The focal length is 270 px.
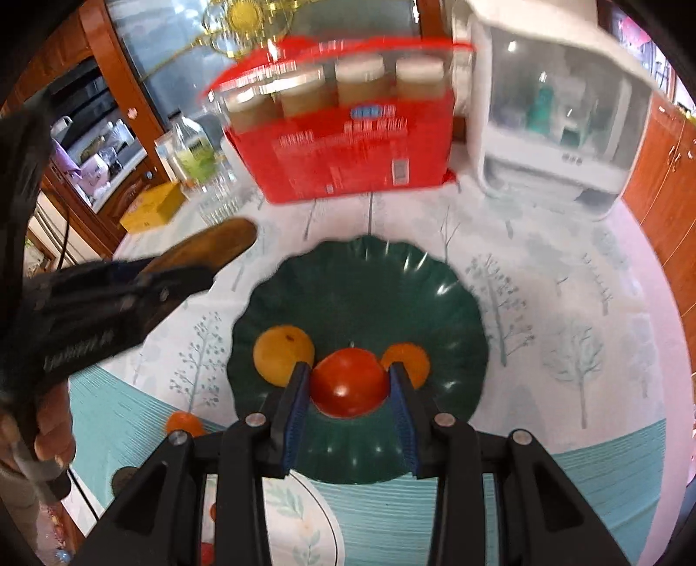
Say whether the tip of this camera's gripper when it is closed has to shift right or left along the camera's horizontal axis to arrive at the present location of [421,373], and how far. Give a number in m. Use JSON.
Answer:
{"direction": "right", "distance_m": 0.054}

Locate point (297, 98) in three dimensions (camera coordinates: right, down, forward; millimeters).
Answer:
(-57, -224, 229)

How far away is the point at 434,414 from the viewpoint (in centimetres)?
8.3

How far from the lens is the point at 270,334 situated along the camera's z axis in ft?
0.705

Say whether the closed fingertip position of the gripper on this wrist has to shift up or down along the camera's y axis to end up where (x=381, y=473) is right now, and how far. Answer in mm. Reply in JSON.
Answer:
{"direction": "down", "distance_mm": 94}

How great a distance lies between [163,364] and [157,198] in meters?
0.394

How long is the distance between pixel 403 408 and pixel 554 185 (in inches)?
15.00

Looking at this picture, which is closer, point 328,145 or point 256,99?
point 256,99

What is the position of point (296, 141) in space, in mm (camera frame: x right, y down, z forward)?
(-63, -191, 276)

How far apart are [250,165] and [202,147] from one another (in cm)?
21.3

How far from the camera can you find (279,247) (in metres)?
0.340

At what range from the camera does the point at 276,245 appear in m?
0.344

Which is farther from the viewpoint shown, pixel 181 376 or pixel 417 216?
pixel 417 216

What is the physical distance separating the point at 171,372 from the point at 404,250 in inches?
12.46

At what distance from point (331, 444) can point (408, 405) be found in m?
0.146

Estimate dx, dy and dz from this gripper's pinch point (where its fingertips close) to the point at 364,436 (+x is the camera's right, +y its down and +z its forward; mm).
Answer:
(12, 78, 73)

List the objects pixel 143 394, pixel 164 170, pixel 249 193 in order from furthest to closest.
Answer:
pixel 164 170 > pixel 249 193 > pixel 143 394

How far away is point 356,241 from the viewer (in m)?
0.286

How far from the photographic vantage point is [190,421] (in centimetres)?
20.9

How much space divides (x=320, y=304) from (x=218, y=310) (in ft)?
0.455

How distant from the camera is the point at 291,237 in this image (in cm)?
34.7

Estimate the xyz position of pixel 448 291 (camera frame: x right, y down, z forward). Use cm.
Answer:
(9.5, -0.8, 24.2)

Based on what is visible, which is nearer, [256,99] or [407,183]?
[256,99]

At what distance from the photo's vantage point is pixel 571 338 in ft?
0.675

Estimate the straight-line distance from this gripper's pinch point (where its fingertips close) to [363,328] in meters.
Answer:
0.124

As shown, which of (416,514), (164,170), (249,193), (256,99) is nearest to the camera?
(416,514)

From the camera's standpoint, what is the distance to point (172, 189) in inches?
17.61
